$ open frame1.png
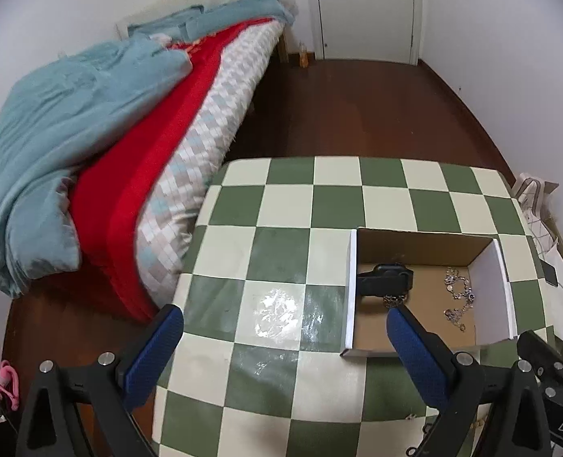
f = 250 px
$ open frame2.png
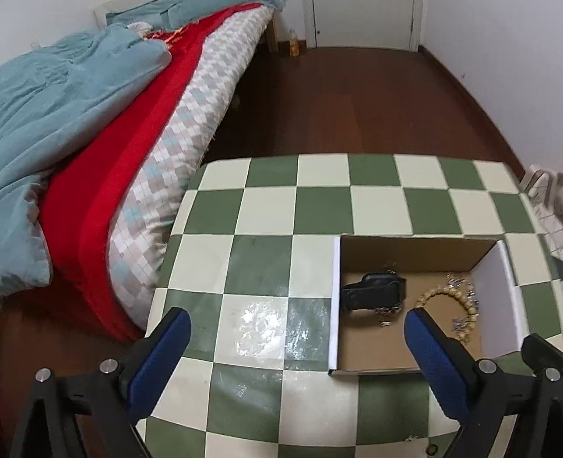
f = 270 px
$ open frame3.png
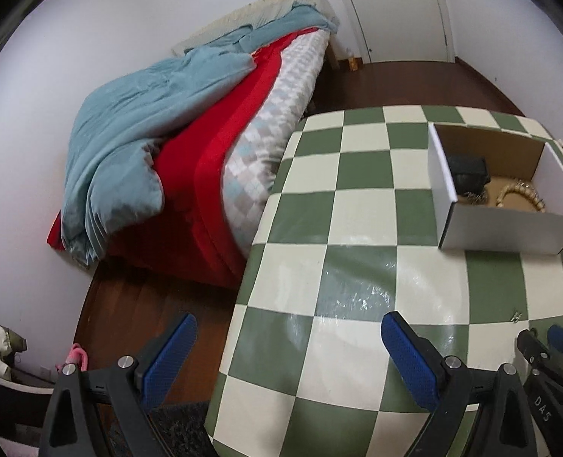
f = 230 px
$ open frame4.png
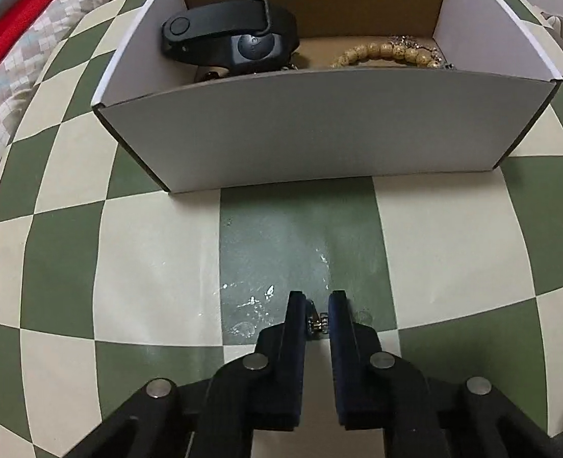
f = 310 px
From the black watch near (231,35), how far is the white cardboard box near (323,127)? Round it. 7 cm
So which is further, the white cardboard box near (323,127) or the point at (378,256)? The point at (378,256)
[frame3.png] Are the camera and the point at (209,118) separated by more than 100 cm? No
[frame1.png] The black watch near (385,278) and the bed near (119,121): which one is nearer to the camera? The black watch
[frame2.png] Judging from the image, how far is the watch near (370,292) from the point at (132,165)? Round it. 41 cm
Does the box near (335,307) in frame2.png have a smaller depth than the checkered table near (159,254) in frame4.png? No
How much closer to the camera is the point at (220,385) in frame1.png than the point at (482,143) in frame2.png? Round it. 77 cm
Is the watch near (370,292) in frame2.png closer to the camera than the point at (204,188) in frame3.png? Yes
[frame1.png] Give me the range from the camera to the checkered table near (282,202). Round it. 36 cm
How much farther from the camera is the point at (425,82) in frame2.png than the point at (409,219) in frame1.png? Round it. 103 cm
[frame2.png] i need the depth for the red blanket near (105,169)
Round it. 39 cm
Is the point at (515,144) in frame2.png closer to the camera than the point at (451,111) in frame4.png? No
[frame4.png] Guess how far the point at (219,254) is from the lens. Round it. 14 cm
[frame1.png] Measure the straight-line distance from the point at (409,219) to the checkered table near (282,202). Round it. 19 cm
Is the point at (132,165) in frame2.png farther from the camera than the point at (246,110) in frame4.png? Yes
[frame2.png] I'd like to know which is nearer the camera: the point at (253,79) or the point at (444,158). The point at (444,158)
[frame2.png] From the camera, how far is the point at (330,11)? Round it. 150 cm
